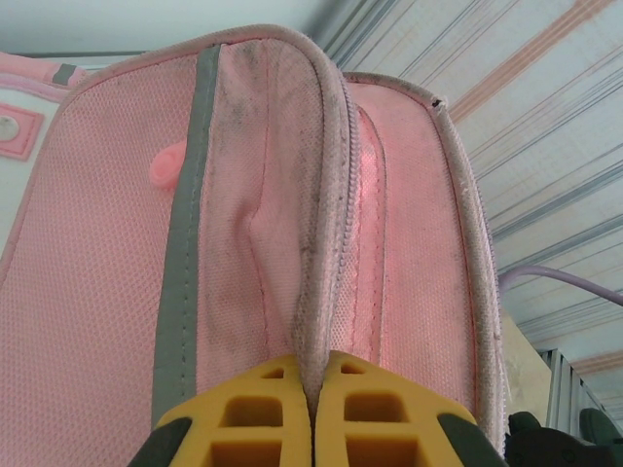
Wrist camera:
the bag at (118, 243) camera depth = 13.1 centimeters
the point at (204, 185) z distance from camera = 11.6 centimeters
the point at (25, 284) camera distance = 13.8 centimeters
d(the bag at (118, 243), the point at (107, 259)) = 0.6 centimeters
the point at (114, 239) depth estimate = 13.2 centimeters
